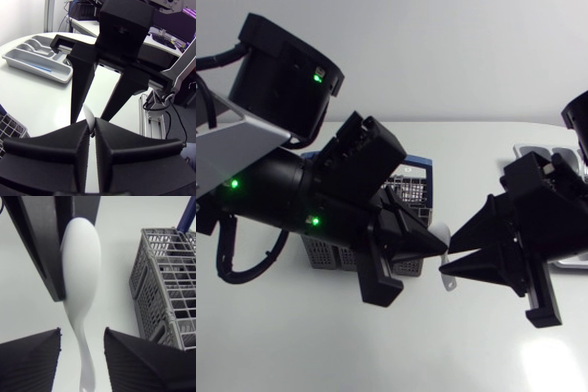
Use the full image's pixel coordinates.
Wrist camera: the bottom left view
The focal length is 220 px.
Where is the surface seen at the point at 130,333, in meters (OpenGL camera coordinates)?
(0.053, -0.064, -0.347)

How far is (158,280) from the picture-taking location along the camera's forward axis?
0.263 meters

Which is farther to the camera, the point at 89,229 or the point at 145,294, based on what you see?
the point at 145,294

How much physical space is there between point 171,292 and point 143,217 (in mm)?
381

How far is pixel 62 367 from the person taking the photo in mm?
300

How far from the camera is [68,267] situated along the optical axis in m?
0.082

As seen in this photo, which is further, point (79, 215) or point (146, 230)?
point (146, 230)

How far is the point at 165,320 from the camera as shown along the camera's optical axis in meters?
0.249

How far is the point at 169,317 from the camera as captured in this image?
0.227m

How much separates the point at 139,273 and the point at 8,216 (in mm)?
390

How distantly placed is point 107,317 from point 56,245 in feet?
0.950

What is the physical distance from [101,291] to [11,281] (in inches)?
6.72

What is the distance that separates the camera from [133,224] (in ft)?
1.779

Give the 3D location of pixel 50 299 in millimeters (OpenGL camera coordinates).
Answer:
(-82, -10, -371)

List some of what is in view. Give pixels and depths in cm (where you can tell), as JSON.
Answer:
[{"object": "white plastic spoon", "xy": [79, 269], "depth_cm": 8.3}, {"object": "grey wire basket", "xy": [194, 297]}]

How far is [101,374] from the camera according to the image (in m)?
0.300

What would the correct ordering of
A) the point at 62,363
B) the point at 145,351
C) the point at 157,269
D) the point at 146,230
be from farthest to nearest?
the point at 146,230, the point at 62,363, the point at 157,269, the point at 145,351

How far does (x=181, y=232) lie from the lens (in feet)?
1.067
